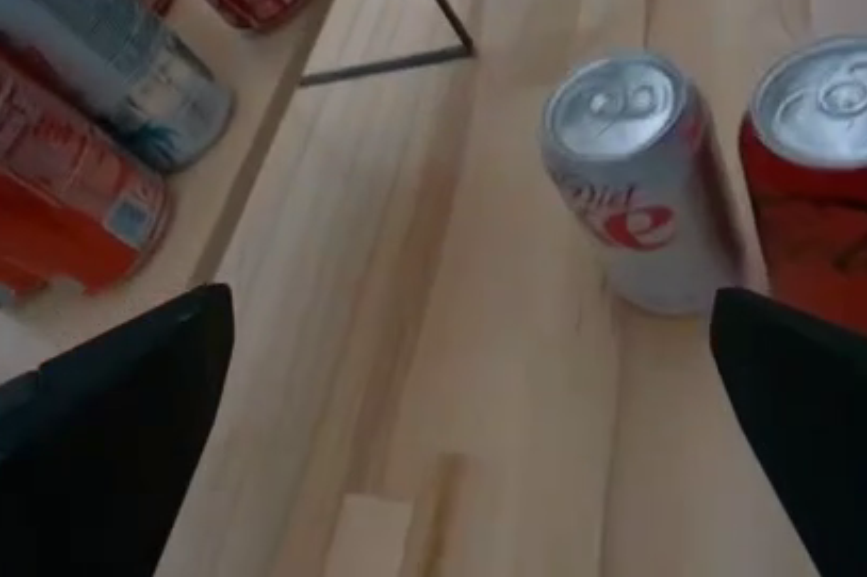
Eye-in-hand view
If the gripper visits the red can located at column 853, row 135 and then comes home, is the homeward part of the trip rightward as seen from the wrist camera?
No.
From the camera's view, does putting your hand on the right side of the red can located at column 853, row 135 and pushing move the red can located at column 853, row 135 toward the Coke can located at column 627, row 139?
Yes.
